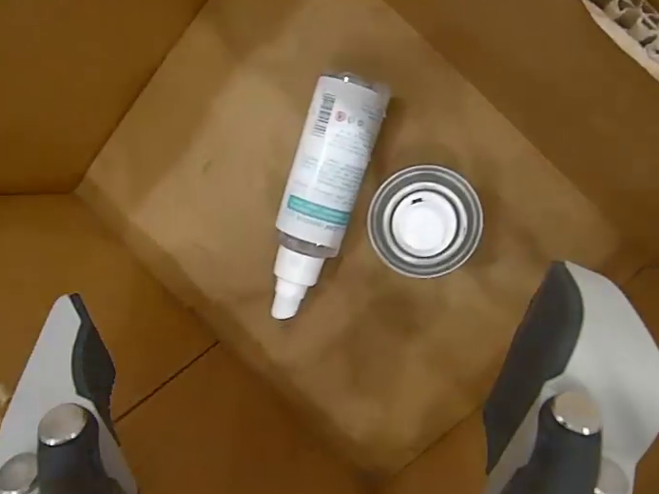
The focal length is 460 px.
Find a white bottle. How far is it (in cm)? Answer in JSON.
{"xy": [345, 114], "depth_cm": 23.9}
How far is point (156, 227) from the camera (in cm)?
30.9
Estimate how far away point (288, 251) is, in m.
0.263
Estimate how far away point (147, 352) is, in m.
0.253
